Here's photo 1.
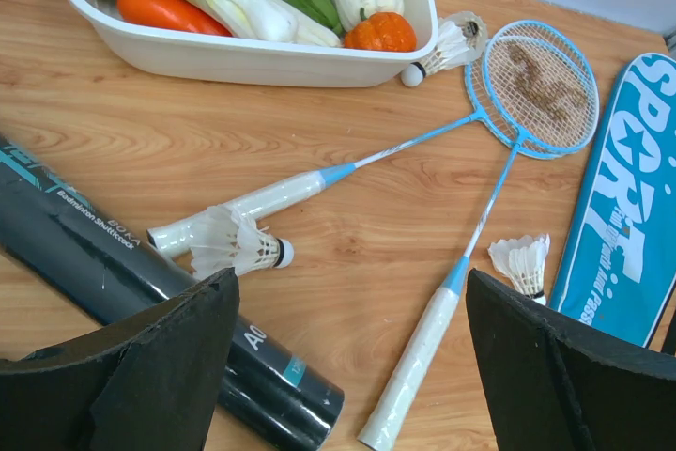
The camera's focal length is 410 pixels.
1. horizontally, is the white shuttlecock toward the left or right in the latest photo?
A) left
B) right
B
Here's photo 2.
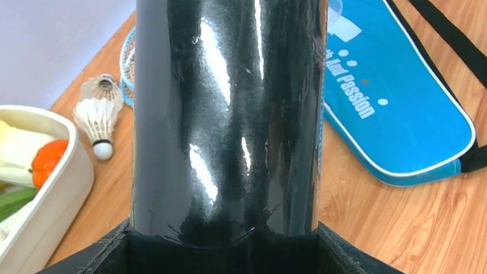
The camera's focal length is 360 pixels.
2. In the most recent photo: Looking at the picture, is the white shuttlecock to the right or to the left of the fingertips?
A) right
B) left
B
